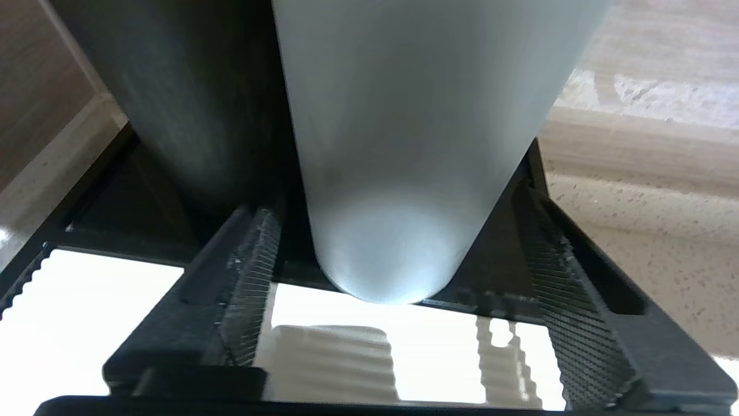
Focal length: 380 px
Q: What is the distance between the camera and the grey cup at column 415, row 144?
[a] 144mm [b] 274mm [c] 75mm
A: c
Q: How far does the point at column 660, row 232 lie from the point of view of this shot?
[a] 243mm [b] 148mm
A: a
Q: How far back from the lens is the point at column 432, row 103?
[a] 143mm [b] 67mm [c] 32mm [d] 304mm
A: b
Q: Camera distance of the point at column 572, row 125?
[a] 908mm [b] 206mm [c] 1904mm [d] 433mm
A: b
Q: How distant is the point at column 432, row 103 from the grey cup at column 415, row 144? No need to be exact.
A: 10mm
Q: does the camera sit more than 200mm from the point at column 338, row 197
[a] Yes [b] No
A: b
